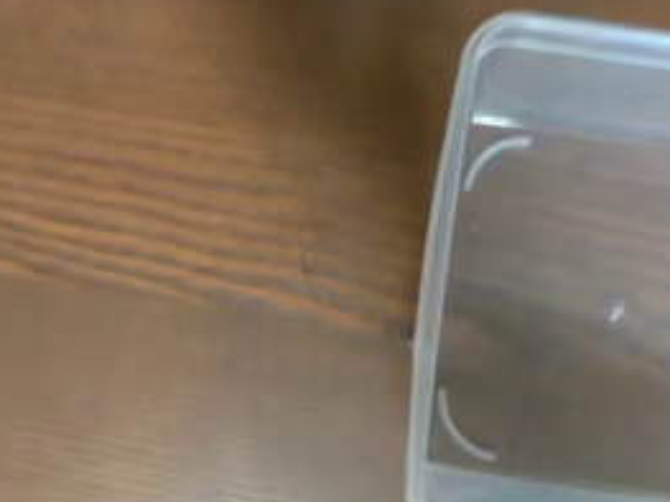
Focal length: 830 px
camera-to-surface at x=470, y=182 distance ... 0.384 m
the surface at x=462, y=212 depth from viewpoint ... 0.382 m
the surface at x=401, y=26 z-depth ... 0.391 m
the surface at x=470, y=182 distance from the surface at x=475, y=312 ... 0.060 m
